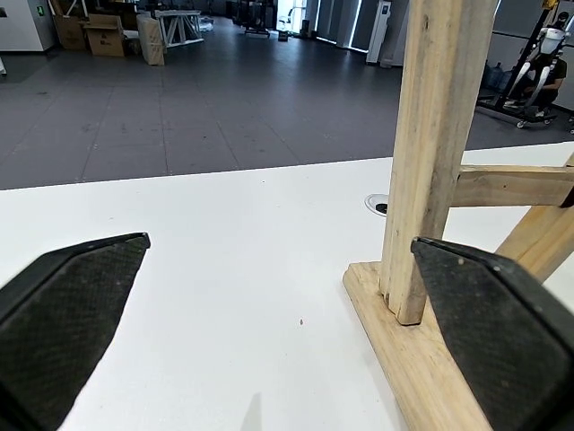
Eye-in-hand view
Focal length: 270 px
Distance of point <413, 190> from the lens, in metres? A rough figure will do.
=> 0.15 metres from the camera.
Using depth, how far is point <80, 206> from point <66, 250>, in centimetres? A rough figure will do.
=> 32 centimetres
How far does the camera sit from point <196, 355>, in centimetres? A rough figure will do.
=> 20 centimetres, roughly.
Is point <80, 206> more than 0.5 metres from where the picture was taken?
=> No
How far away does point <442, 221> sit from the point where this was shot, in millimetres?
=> 150 millimetres from the camera.
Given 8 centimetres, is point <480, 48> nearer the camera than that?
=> No
